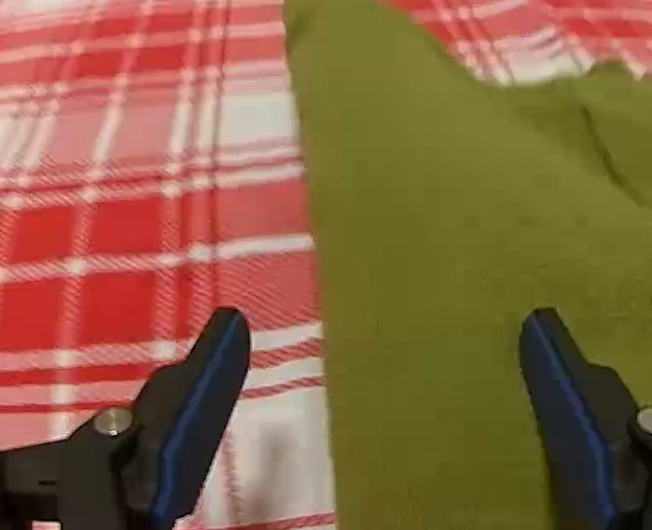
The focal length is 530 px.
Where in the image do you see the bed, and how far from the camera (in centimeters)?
(53,129), 23.9 centimeters

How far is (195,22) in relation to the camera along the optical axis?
30.3 centimetres

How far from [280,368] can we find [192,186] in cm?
9.1

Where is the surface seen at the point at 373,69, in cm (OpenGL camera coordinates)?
(2.0, 8.3, -21.2)

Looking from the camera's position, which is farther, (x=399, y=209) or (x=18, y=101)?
(x=18, y=101)

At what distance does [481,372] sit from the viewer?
13.4cm

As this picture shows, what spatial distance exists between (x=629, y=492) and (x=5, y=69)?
0.360 meters

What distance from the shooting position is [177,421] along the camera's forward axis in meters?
0.085

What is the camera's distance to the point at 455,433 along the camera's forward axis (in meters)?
0.125

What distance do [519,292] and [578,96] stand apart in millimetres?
116

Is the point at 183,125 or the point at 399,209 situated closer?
the point at 399,209

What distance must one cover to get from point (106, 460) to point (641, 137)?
21.9cm

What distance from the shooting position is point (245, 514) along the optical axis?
0.457ft

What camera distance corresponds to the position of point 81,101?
9.95 inches

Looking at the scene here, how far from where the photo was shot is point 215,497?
0.467 feet

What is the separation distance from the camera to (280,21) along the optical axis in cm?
30.4

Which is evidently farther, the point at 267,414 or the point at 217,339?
the point at 267,414

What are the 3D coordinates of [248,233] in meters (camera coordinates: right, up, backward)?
(-0.030, 0.012, -0.202)
